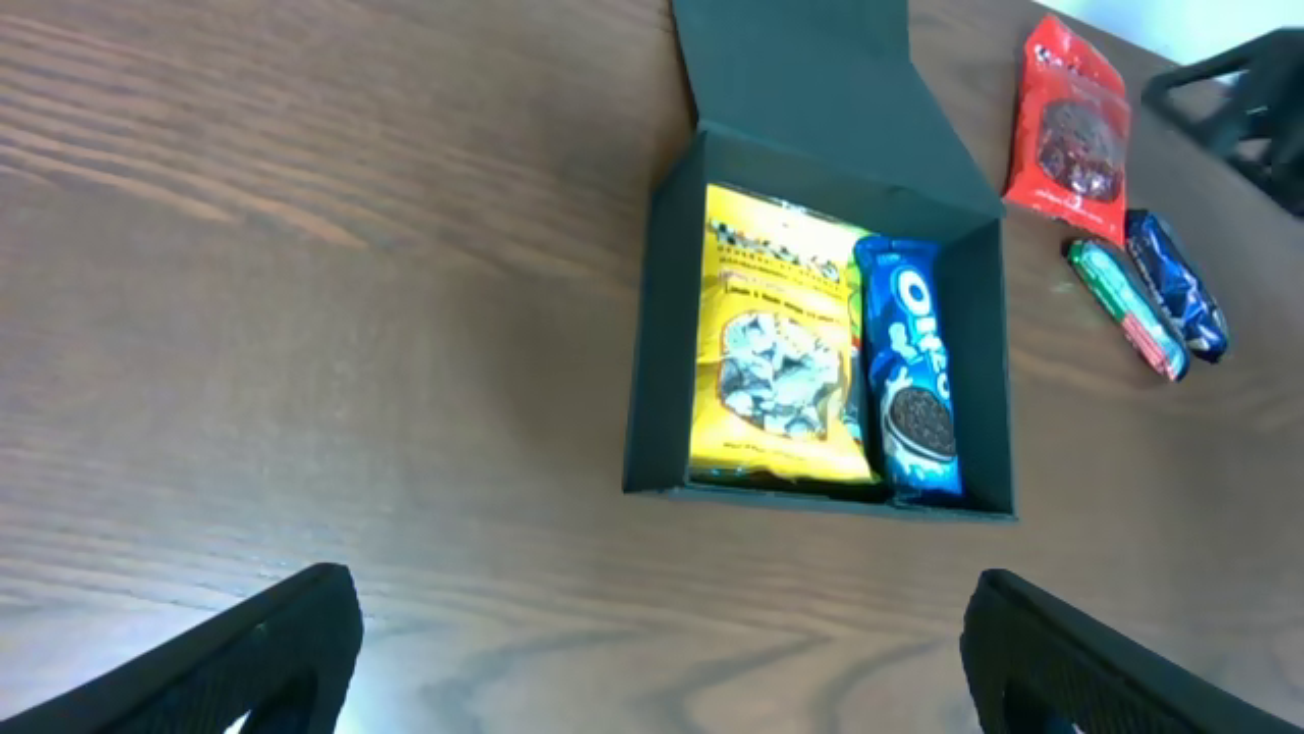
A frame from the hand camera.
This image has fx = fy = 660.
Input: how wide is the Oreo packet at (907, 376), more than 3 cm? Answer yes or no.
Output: Yes
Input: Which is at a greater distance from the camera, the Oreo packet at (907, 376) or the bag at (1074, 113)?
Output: The bag
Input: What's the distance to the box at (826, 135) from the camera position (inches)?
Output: 14.7 in
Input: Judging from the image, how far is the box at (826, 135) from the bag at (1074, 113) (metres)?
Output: 0.292 m
